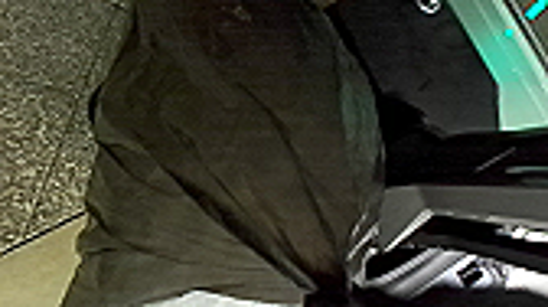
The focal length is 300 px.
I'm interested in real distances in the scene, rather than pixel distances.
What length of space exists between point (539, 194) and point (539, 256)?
58 millimetres

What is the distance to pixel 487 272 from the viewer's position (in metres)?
0.458

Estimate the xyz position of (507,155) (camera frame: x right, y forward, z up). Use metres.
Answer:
(0.209, 0.264, -0.002)

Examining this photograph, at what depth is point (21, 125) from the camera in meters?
0.621

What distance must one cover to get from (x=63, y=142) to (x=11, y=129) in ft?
0.331

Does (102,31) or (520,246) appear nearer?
(520,246)

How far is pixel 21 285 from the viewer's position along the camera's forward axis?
1.945 ft

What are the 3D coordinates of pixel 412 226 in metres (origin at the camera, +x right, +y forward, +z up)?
(0.130, 0.277, -0.069)

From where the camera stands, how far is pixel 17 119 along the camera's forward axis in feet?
2.036

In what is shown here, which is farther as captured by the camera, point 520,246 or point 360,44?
point 360,44

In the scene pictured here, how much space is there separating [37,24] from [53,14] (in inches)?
1.57

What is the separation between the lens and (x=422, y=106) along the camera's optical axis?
502mm

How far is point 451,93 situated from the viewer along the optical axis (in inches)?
20.57

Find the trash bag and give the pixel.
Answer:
[220, 148]

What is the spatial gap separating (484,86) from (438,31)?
0.132m

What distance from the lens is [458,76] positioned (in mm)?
533

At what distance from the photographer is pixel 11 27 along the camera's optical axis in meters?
0.637
